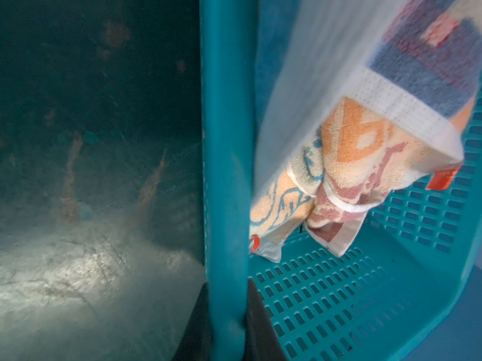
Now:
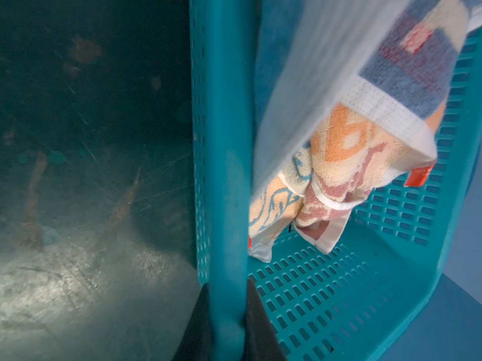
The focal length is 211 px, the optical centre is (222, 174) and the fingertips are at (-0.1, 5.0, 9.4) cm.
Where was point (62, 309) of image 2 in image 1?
[96, 280]
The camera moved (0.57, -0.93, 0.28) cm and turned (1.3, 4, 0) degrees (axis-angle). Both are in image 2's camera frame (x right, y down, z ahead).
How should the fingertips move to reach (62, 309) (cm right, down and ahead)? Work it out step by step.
Match in image 1: (96, 280)
Lens distortion: small, but non-square pixels can throw off triangulation
Estimated depth ≈ 14.2 cm
Right of the camera ≈ -10.8 cm
Down from the camera ≈ 8.6 cm
Offset = (right, down, depth) − fingertips = (-10.8, 8.6, 14.2) − (-0.1, 5.0, 9.4) = (-10.7, 3.6, 4.8) cm
Between the fingers? no
